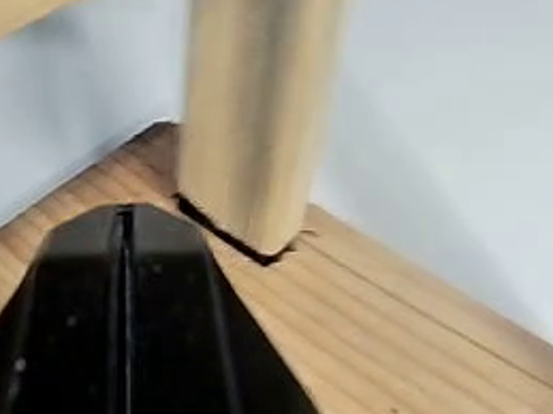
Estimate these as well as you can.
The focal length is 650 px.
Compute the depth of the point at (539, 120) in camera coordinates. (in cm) 28.3
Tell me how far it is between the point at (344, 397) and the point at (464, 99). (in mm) 160
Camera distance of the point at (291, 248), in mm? 204
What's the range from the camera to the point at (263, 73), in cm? 16.3
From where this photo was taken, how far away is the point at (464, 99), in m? 0.289
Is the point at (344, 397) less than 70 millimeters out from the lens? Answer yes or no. no
